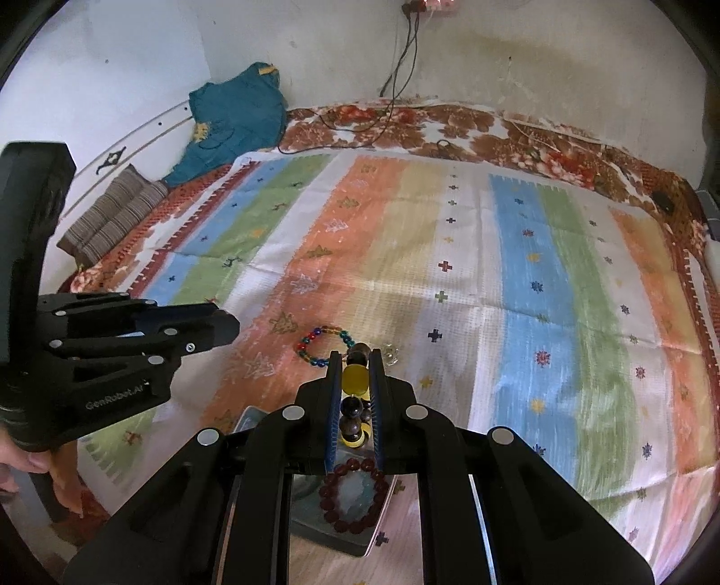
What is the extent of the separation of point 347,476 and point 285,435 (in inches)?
8.01

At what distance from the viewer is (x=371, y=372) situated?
10.4cm

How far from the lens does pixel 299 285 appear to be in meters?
0.389

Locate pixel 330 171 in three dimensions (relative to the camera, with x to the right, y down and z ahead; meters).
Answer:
(-0.064, -0.281, 0.587)

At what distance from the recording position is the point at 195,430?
0.250m

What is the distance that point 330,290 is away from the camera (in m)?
0.376

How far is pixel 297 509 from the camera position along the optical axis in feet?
0.665

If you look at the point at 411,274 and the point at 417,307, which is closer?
the point at 417,307

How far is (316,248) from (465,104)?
72.1cm

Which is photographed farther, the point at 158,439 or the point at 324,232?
the point at 324,232

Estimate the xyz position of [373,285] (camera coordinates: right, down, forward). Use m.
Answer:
(0.020, -0.011, 0.371)

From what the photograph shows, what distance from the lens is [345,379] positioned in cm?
11.1

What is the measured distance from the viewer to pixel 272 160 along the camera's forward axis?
0.694 m

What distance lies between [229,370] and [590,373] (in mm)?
450

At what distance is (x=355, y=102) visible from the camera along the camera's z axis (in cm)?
81.8

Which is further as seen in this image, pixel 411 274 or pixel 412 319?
pixel 411 274

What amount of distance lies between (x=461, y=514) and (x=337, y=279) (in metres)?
0.356
